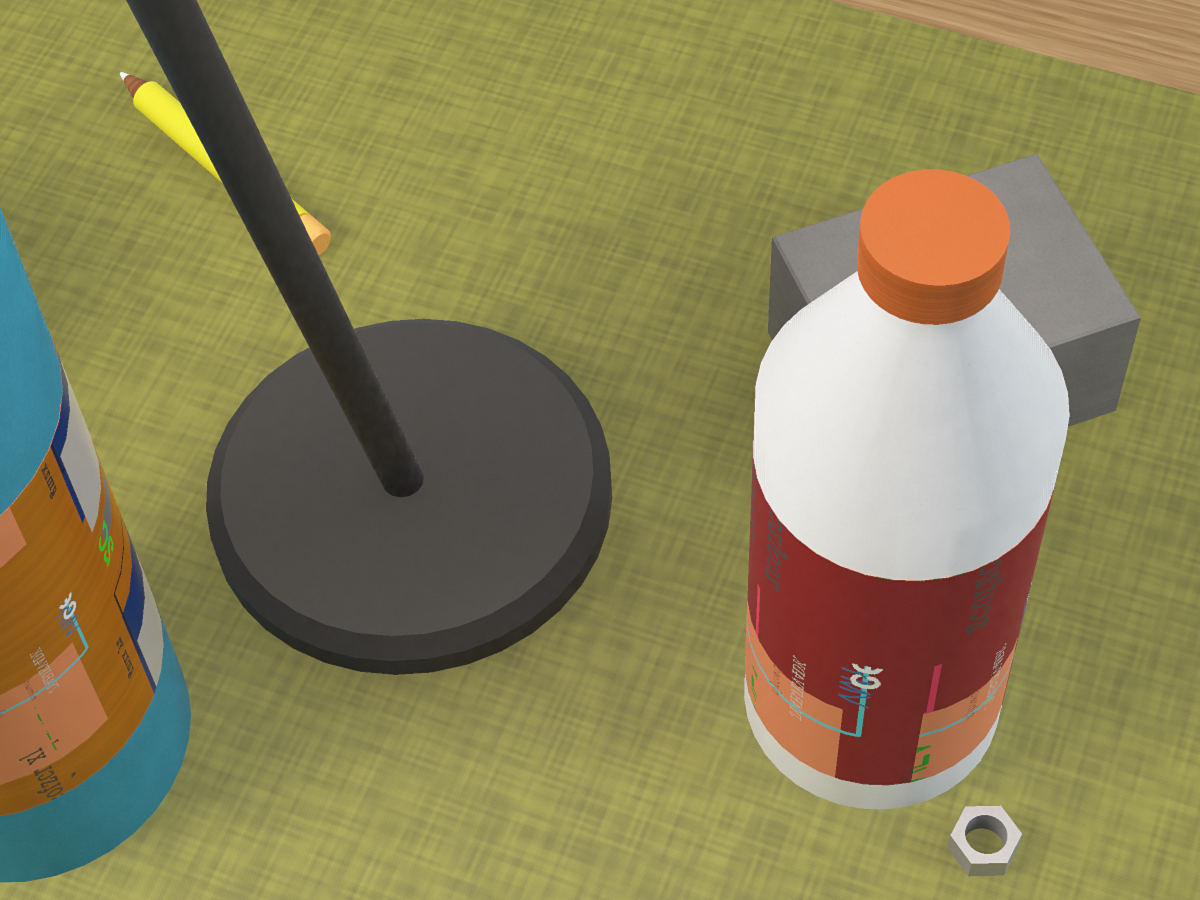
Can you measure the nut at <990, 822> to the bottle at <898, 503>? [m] 0.146 metres
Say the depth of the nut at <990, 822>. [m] 0.604 metres
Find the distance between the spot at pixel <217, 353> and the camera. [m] 0.703 metres
